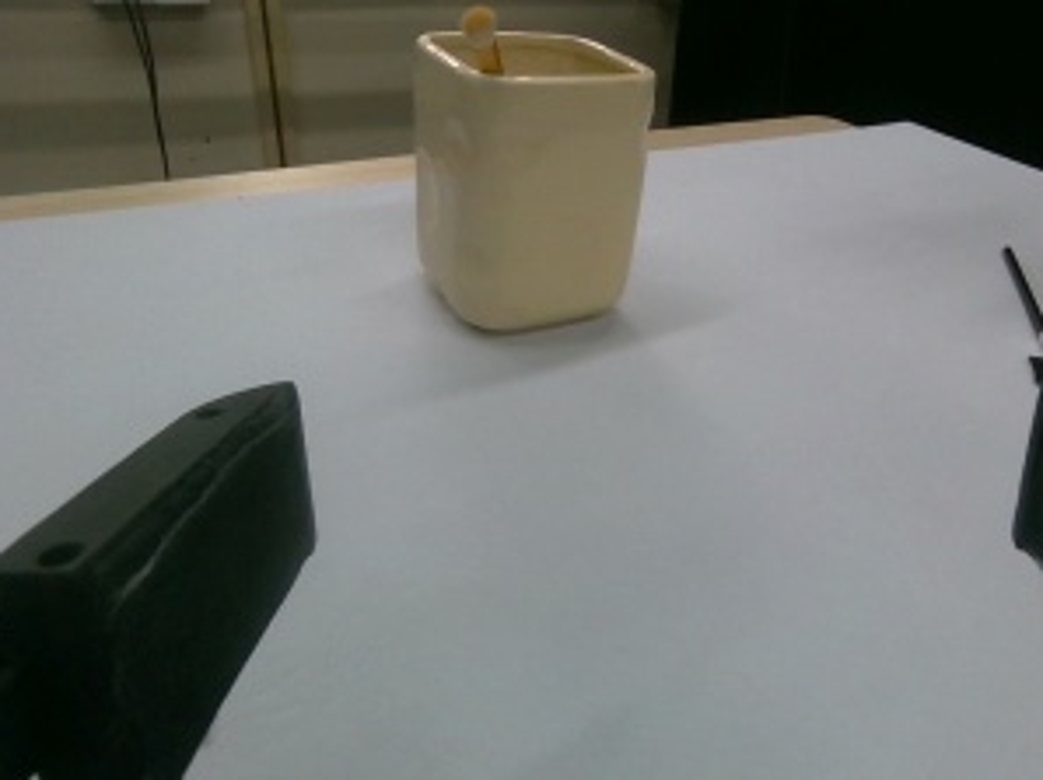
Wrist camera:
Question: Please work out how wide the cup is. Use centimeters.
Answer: 9.9 centimeters

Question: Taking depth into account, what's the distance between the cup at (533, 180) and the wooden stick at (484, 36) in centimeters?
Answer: 5.6 centimeters

